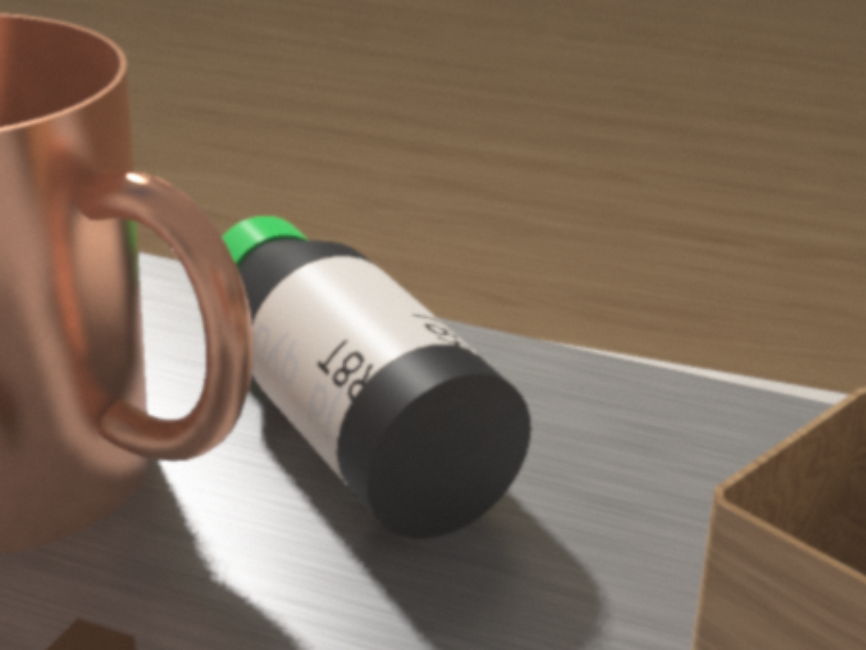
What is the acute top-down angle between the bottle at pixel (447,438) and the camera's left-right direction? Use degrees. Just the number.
60
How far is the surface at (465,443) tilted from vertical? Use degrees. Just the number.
0
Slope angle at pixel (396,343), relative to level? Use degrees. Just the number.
10
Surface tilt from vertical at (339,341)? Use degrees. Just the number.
56
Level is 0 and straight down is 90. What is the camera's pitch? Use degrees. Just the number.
30
